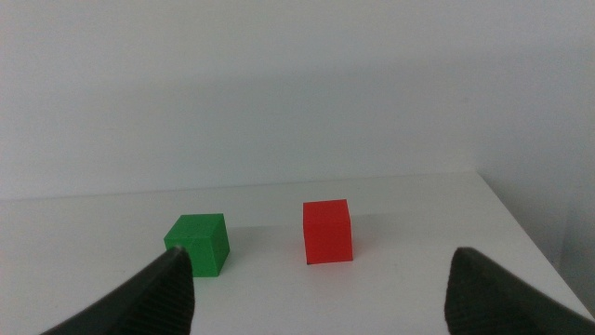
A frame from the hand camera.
Align with the green cube at x=197, y=233: left or right?
Answer: left
Tell me how far into the scene the green cube at x=197, y=233 sits, measured from the camera. In mm, please. Leave out the unit.
Answer: 441
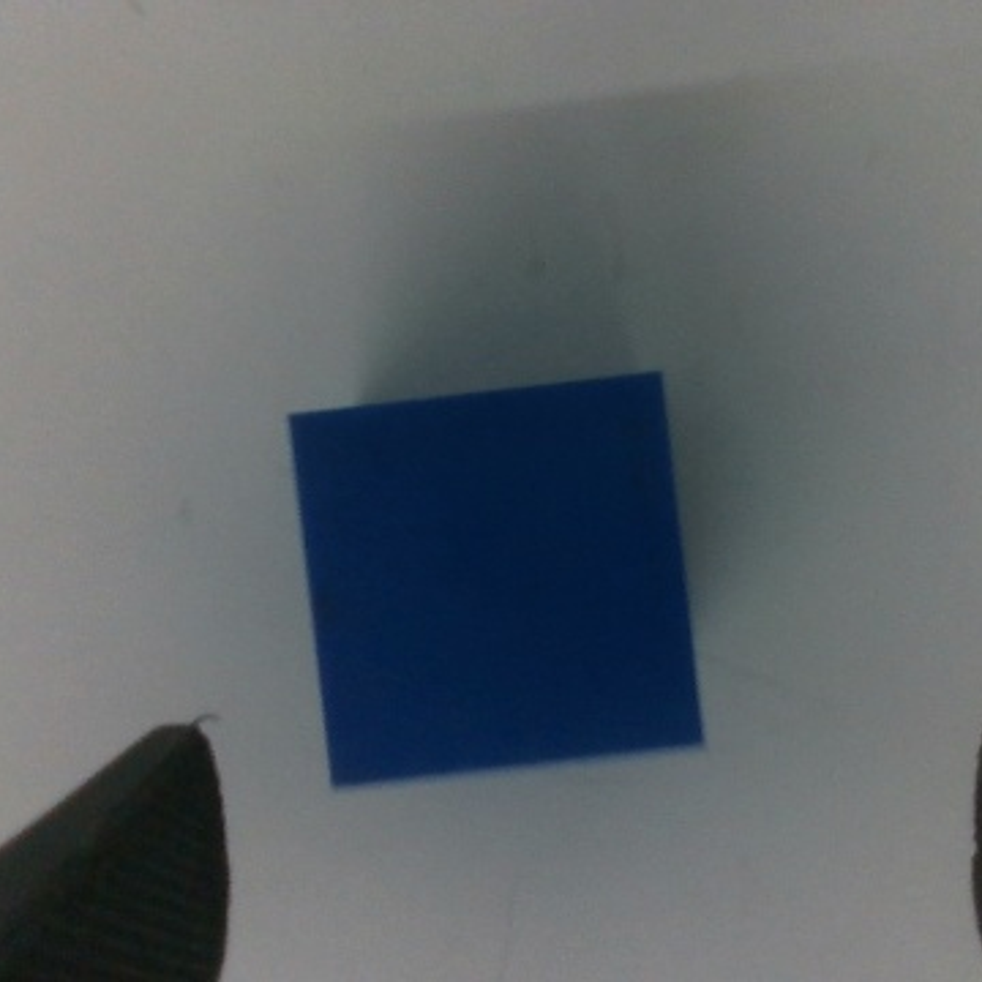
Align with the blue cube at x=492, y=495: left or right?
Answer: left
Tell me how far into the scene the blue cube at x=492, y=495 sits, measured from the camera. In mm, please. Leave out the unit.
Answer: 164
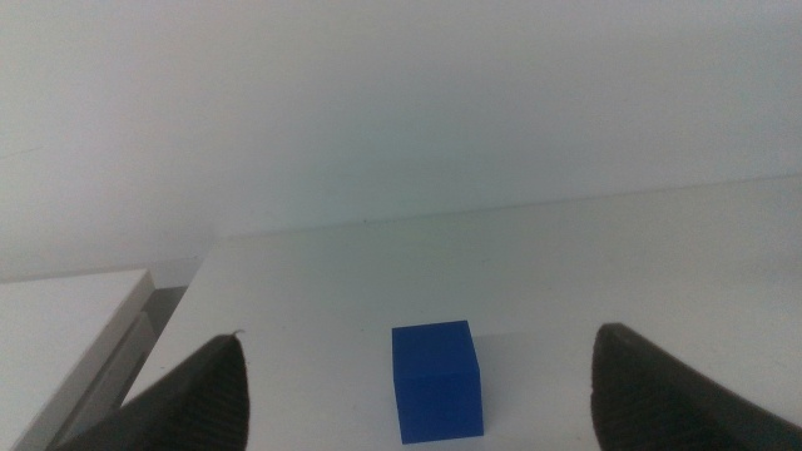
Align with the blue cube at x=435, y=365: left or right?
Answer: right
Tell me how far into the scene the blue cube at x=435, y=365 sits, measured from the camera. In mm, please. Leave out the unit.
Answer: 325
